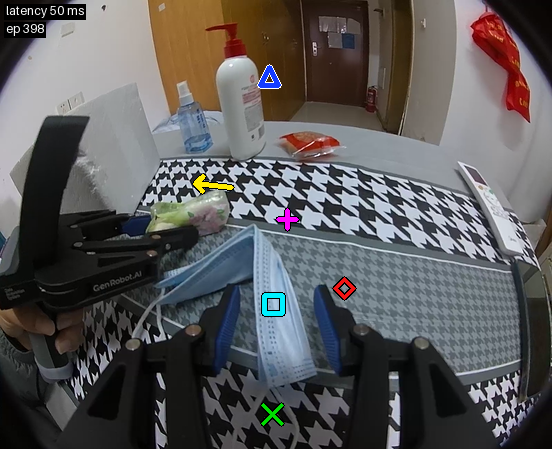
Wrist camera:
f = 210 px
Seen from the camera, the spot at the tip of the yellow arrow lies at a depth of 26.0 cm.
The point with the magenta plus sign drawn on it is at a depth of 20.1 cm.
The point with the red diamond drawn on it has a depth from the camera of 14.8 cm.
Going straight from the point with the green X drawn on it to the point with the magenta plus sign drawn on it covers 16.4 cm.
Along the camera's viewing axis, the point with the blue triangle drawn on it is 154.7 cm out.
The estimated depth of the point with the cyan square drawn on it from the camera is 9.6 cm.
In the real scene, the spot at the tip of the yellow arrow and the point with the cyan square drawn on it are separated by 22.0 cm, point to point.
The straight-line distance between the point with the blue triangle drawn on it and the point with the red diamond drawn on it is 205.3 cm.
